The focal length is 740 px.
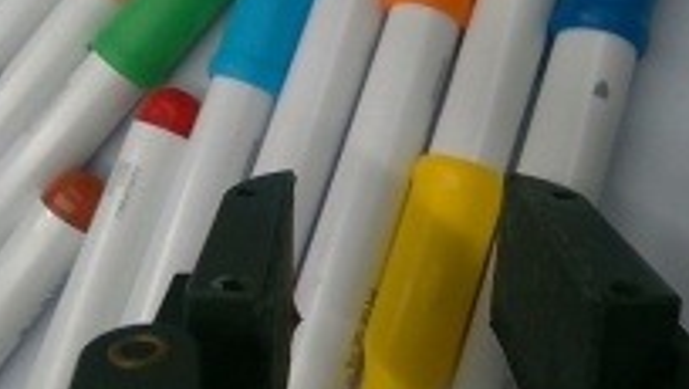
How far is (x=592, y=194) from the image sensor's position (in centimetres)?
12.8

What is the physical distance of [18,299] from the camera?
15.9 cm

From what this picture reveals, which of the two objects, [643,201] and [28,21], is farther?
[28,21]

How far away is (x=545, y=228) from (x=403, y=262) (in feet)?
0.15

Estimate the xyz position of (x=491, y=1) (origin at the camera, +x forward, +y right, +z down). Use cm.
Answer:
(13.6, 2.7, -3.6)

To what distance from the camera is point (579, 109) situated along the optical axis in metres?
0.13

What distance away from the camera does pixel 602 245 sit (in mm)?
80

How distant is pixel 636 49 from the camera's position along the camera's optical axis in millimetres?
130

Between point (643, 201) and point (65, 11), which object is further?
point (65, 11)

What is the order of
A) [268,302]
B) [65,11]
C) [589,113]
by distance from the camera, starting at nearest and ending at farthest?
[268,302], [589,113], [65,11]

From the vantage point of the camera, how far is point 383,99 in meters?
0.14

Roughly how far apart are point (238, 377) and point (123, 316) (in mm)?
79

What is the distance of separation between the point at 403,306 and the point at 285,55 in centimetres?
5.6

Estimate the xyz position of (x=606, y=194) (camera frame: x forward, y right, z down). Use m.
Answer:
(0.136, 0.048, 0.000)

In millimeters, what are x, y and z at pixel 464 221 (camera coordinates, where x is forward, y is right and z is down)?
(128, 21, 5)

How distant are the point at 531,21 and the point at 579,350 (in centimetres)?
7.6

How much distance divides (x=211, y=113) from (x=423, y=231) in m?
0.05

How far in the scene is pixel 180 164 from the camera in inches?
5.90

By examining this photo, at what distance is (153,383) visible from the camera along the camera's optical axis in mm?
64

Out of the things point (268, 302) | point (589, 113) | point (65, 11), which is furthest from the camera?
point (65, 11)

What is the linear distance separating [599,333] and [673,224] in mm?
69

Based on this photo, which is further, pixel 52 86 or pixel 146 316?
pixel 52 86

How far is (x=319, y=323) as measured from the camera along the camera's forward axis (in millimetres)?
133
